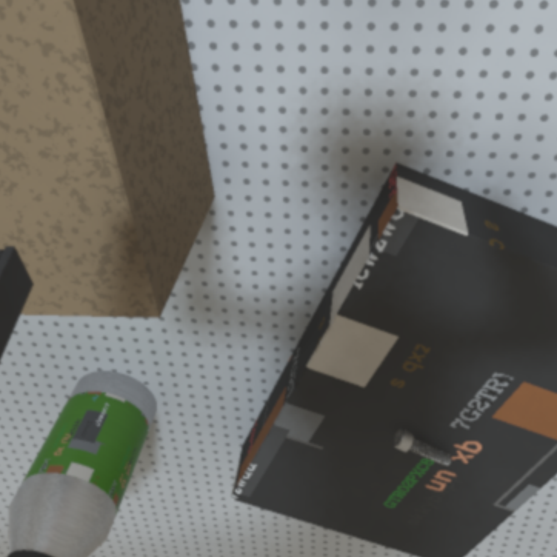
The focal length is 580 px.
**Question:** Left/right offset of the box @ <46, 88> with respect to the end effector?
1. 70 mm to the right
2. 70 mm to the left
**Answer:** 2.

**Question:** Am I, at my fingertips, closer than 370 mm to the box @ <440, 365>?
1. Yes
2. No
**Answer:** 1.

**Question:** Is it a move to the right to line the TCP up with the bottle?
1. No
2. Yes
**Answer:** 1.

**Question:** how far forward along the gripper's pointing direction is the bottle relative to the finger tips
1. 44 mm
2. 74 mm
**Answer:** 1.

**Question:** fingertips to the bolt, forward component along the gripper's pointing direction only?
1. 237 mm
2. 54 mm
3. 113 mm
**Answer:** 2.

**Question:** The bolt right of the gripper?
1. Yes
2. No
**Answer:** 1.

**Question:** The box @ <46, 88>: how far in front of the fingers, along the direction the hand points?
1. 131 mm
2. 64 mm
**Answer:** 2.

